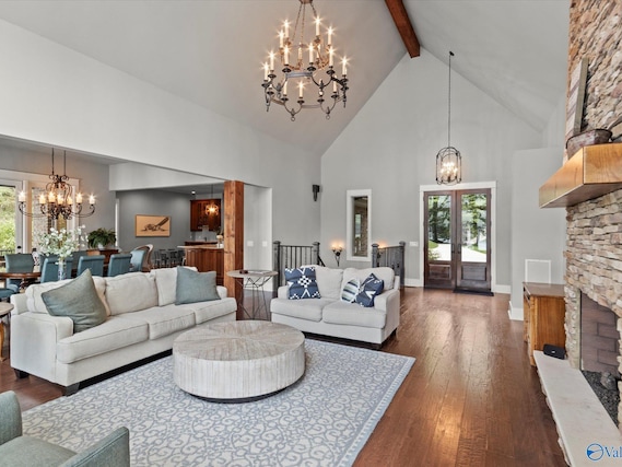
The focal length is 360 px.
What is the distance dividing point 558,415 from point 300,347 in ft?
6.36

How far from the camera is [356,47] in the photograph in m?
7.50

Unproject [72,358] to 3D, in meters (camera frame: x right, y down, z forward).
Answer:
(-2.09, 1.09, 3.12)

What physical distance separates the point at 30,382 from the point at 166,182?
267 inches

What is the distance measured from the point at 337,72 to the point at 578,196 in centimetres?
620

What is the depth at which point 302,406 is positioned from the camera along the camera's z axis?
2945mm

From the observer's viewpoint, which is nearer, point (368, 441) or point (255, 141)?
point (368, 441)

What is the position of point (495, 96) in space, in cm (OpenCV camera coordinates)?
(405, -300, 801)

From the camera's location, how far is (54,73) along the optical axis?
423cm

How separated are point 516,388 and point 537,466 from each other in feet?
3.99

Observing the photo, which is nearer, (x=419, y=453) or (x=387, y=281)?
(x=419, y=453)

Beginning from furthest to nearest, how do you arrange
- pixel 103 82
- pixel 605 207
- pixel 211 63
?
pixel 211 63 → pixel 103 82 → pixel 605 207

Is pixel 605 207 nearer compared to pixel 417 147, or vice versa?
pixel 605 207

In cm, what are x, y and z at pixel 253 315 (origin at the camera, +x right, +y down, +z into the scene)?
(-99, 140, 613)

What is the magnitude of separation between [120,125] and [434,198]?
704 centimetres

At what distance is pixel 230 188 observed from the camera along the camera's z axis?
733cm

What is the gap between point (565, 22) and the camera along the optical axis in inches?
146

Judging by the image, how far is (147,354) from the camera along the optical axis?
3.82 m

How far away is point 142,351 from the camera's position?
12.4 feet

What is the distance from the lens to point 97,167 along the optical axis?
9.90 meters

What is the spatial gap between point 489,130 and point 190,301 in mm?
7599

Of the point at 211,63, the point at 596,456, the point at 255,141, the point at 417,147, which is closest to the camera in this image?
the point at 596,456

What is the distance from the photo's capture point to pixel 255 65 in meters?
6.14
